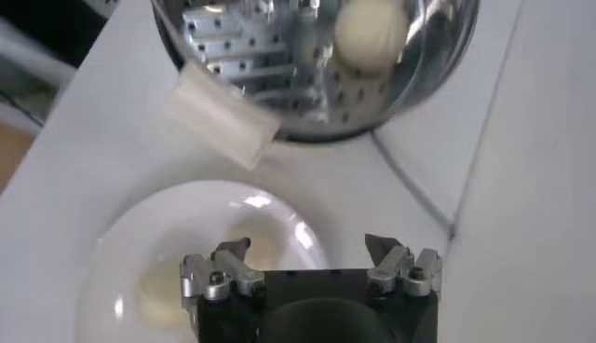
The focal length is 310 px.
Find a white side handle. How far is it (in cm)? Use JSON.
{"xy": [223, 116], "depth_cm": 23.9}
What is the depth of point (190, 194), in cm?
39.3
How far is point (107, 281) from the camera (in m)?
0.368
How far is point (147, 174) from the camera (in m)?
0.406
